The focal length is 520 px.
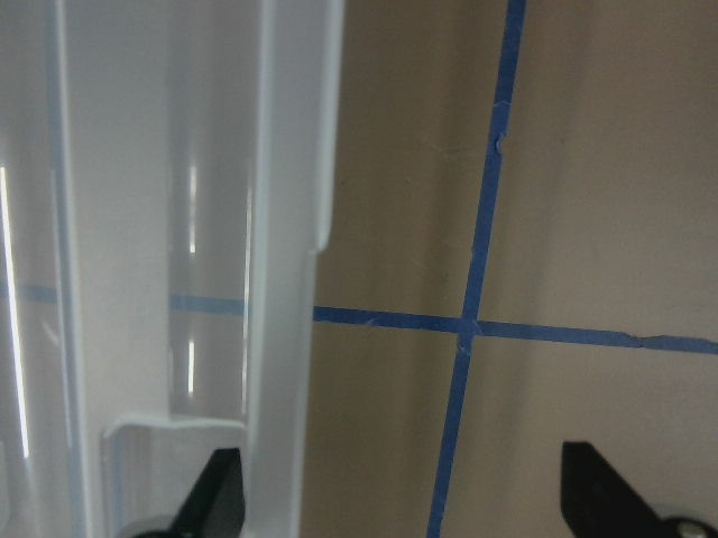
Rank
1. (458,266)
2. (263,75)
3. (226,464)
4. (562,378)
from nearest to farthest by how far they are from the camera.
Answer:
(226,464) < (263,75) < (458,266) < (562,378)

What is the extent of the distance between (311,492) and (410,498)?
0.07m

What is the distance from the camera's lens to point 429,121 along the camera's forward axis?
0.30m

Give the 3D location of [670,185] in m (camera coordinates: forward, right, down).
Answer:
(0.312, 0.184, -0.048)

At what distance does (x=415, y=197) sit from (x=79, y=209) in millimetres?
200

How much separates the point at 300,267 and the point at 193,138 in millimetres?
97

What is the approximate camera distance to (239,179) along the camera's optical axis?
0.30 meters

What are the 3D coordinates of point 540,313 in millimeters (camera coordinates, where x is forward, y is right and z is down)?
(331, 111, 31)

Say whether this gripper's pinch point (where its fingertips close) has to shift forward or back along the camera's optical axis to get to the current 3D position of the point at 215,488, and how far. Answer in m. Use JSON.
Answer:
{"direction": "back", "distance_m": 0.039}

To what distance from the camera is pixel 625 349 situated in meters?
0.34

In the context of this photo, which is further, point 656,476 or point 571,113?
point 656,476

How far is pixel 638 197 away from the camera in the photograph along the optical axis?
0.31 metres

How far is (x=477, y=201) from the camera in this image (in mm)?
312

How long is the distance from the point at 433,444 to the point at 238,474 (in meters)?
0.24

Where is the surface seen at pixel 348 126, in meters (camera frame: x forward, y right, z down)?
(0.299, -0.010, -0.080)

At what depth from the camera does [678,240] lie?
0.32m

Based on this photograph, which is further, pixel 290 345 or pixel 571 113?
pixel 290 345

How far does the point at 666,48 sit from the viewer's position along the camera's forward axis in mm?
292

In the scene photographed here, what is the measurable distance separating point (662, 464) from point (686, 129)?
0.748ft

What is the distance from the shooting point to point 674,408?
350 millimetres

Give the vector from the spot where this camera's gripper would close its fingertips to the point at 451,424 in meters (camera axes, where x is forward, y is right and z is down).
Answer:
(0.190, 0.047, 0.047)

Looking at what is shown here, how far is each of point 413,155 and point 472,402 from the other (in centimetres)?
16.8

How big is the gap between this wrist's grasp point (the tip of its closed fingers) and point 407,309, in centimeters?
17.2

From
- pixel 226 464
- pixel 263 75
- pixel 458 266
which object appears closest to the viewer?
pixel 226 464

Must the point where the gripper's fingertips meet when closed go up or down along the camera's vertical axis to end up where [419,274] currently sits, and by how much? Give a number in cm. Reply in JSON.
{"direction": "up", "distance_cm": 5.5}

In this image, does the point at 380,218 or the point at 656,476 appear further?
the point at 656,476

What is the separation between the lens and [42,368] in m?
0.33
